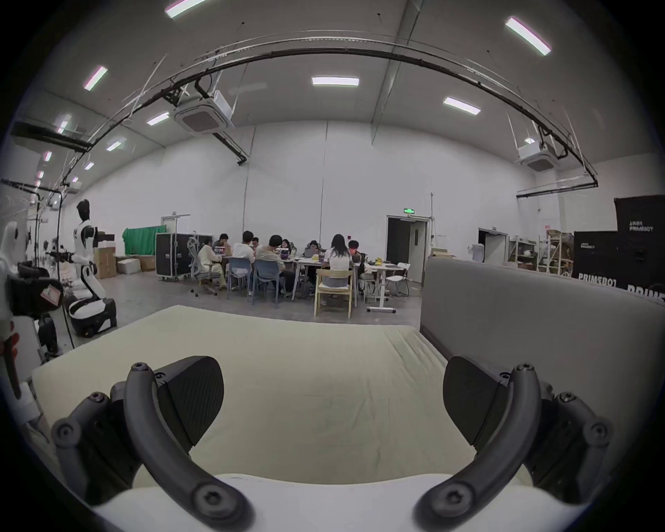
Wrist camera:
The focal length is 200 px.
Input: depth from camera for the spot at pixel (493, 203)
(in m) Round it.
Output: 5.9
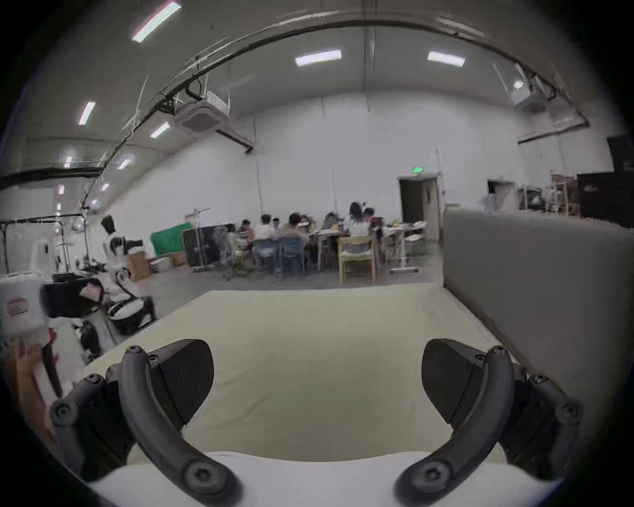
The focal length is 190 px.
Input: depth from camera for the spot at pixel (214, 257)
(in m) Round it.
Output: 5.3
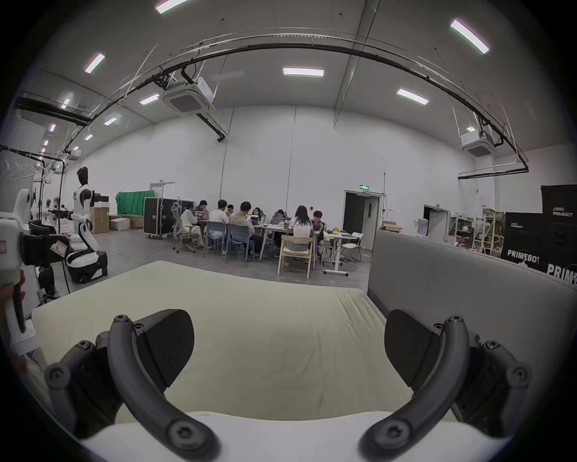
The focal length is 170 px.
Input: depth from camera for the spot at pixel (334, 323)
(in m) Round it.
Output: 0.8
